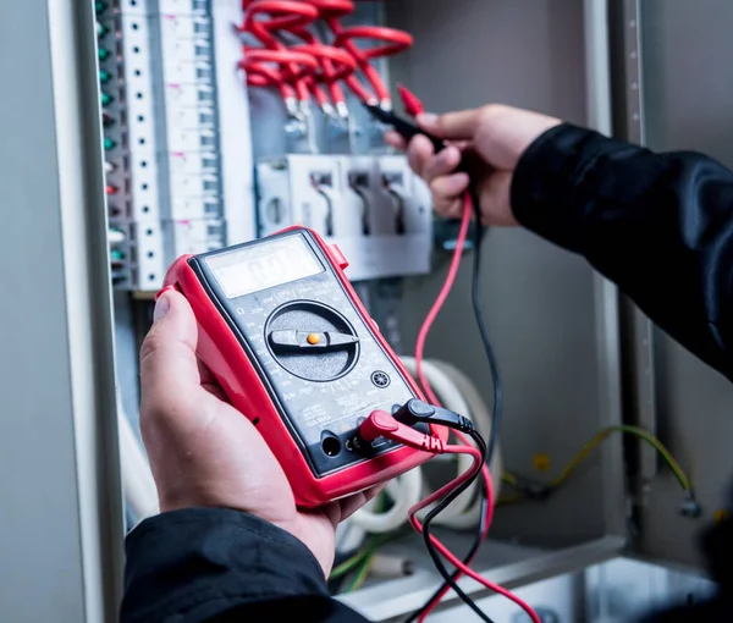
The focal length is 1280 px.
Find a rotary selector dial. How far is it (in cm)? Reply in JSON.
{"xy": [312, 341], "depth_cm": 79.9}
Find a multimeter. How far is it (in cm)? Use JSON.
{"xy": [301, 360], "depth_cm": 79.8}
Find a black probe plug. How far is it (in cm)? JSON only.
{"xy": [430, 415], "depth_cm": 74.7}
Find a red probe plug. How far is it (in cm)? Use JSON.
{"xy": [398, 433], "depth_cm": 74.7}
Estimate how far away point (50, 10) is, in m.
0.801
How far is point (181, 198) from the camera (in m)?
0.988
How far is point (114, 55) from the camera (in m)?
0.962
